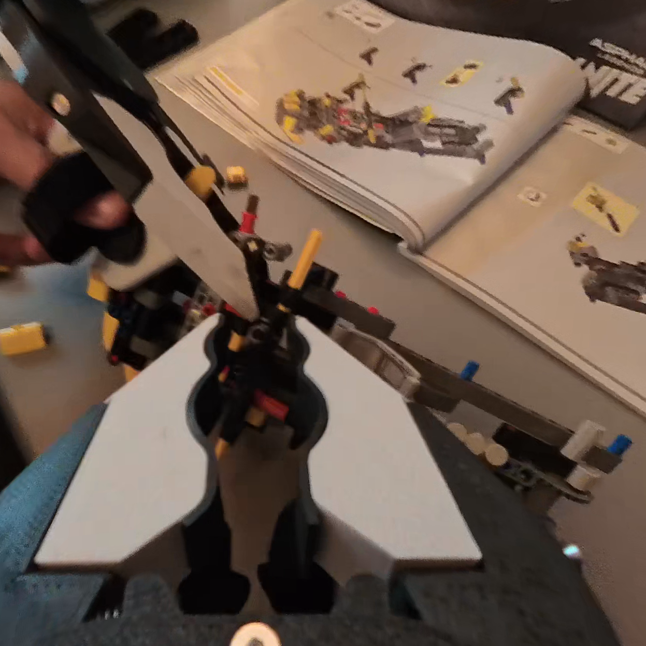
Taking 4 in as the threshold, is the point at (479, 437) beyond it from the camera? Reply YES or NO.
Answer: YES.
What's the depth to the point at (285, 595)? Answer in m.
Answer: 0.179 m.
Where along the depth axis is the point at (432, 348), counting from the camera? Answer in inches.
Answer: 10.0 in.
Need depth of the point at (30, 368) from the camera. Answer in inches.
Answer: 8.6 in.
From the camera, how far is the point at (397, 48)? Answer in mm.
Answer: 392 mm.
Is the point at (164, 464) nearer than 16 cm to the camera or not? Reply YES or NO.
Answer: YES.
